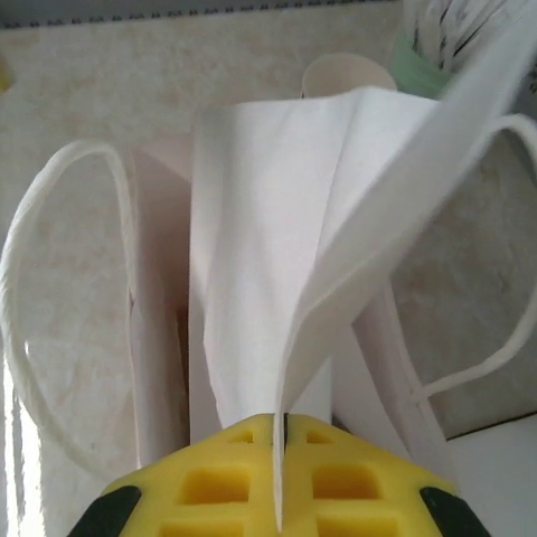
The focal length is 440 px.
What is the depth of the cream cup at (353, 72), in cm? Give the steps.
Real span ≈ 7.8 cm
Opposite edges: (304, 77), (385, 69)
Span in the image = sqrt((385 - 304)^2 + (77 - 69)^2) = 81 px
Distance = focal length * real span / span in the image = 440 * 7.8 / 81 = 42.4 cm
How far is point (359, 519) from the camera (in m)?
0.058
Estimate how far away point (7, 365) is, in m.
0.409
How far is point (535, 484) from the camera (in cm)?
41.4
